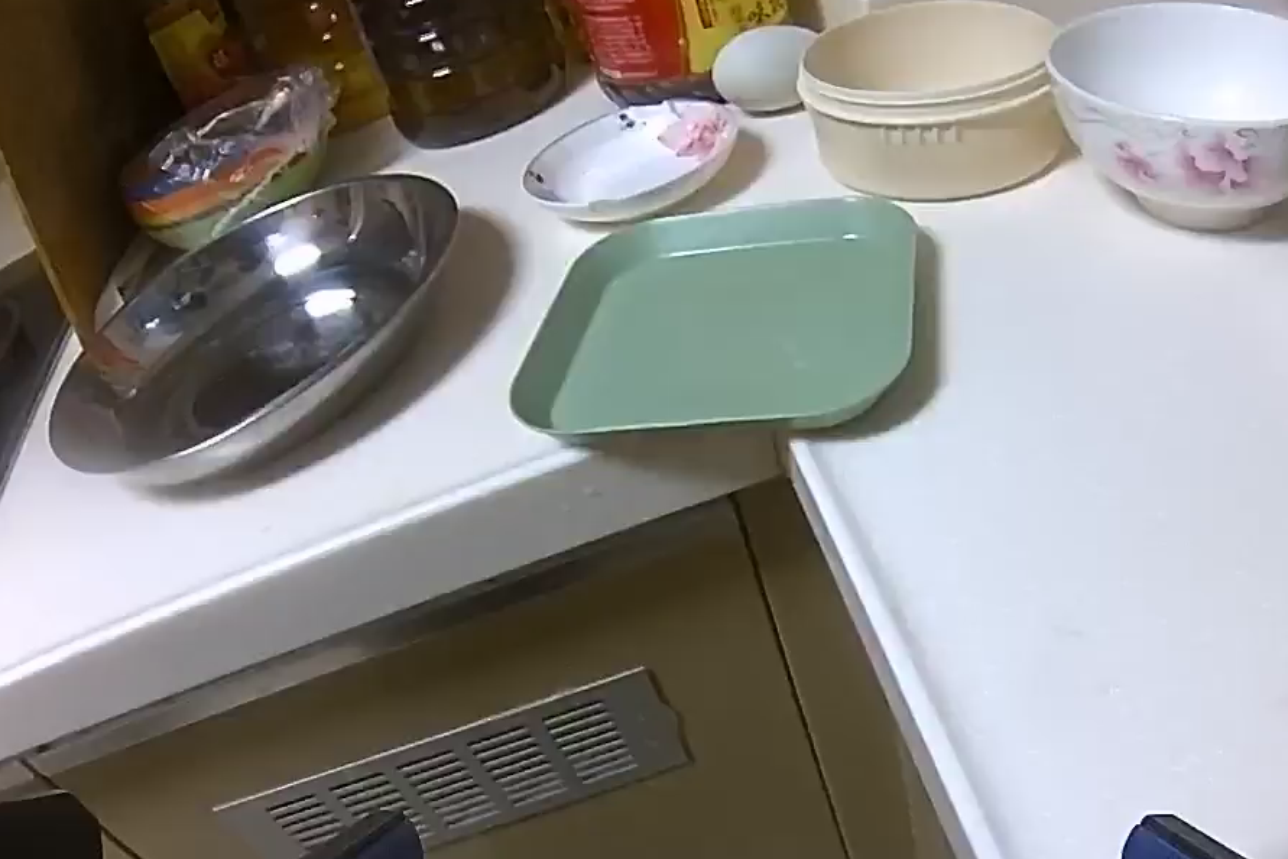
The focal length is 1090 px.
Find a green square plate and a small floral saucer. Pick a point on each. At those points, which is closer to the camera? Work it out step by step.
Green square plate: pixel (724, 320), depth ≈ 39.6 cm
Small floral saucer: pixel (633, 158), depth ≈ 51.0 cm
Depths: 39.6 < 51.0
Closer to the camera: green square plate
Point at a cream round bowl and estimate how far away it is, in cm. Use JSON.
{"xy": [930, 100], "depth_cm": 39.4}
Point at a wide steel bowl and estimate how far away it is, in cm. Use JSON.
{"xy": [255, 324], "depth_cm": 48.5}
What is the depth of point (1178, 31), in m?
0.40
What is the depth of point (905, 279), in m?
0.39
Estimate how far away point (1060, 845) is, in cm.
23.8
